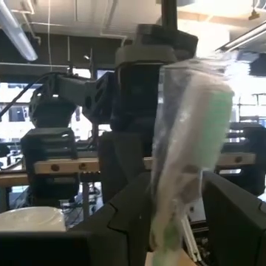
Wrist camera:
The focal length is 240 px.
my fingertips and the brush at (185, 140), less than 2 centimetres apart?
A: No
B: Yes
A
